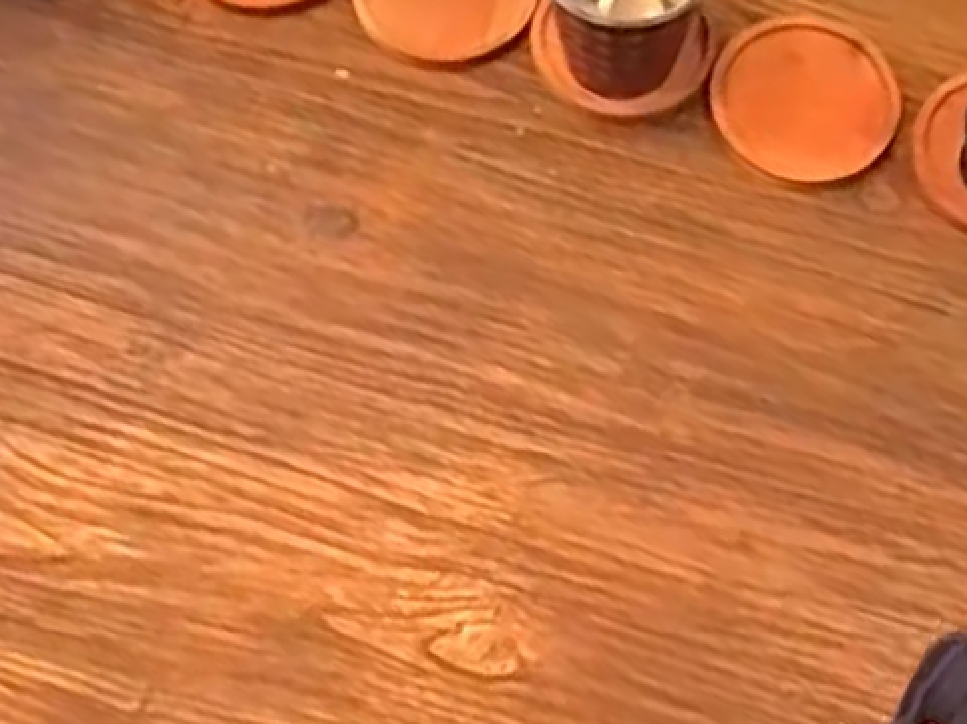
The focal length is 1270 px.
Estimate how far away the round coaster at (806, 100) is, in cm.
67.5
